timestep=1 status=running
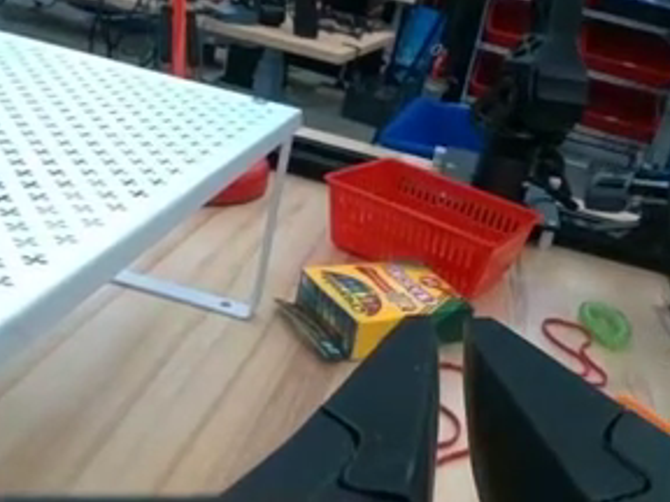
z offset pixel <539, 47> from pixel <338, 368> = 21.5 cm
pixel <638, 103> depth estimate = 332.5 cm
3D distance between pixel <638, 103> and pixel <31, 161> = 344.7 cm
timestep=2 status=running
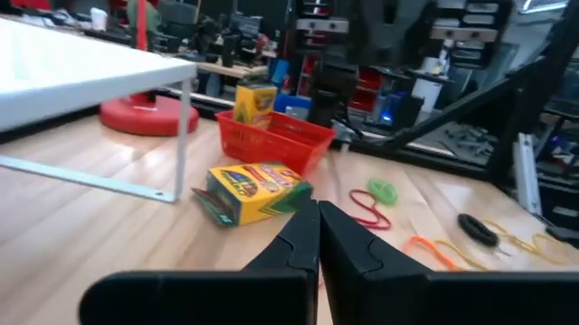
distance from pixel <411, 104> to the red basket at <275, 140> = 325.9 cm
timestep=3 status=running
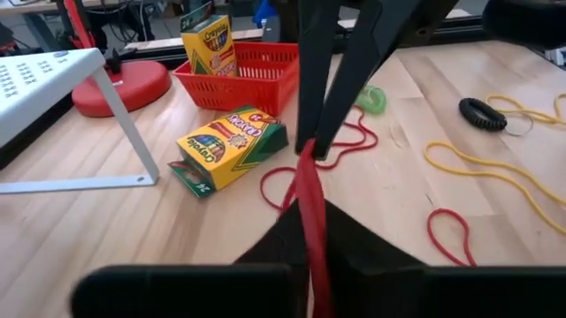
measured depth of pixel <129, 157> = 34.0 cm
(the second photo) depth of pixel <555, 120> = 347.1 cm
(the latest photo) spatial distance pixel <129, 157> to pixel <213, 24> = 19.8 cm
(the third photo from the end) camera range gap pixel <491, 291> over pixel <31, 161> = 31.1 cm
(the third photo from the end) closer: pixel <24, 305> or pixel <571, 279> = Pixel <24, 305>
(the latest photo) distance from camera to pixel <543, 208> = 22.9 cm
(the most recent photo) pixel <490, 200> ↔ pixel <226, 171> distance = 23.4 cm
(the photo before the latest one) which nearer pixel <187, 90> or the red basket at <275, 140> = Pixel <187, 90>
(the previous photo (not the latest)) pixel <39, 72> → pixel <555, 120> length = 469.7 cm
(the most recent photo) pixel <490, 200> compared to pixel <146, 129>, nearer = Pixel <490, 200>
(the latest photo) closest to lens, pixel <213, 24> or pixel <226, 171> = Pixel <226, 171>
